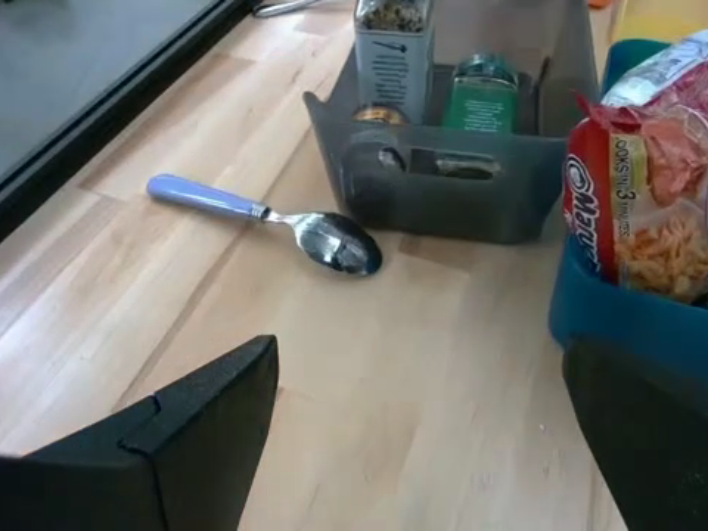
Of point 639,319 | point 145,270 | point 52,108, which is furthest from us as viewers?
point 52,108

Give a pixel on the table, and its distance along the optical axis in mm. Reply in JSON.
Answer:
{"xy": [81, 295], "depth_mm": 272}

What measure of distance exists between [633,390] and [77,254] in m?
0.30

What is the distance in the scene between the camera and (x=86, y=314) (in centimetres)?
26.4

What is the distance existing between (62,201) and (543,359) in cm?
30.8

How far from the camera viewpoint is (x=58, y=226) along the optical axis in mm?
305

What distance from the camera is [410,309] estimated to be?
25.1cm

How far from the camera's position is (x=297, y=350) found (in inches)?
9.52

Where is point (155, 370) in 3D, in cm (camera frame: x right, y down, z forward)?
(-9.8, 5.2, 24.1)

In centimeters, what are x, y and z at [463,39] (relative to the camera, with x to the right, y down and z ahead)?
(8.4, -17.3, 36.1)

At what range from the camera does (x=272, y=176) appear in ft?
1.05

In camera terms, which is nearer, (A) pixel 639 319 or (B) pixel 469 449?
(A) pixel 639 319

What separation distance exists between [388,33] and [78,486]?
0.883ft

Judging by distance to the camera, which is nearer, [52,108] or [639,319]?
[639,319]

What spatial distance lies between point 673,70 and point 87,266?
306mm

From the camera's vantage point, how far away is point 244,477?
8.8 centimetres

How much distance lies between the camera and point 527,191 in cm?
23.1

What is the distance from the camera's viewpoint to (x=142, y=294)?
270 millimetres
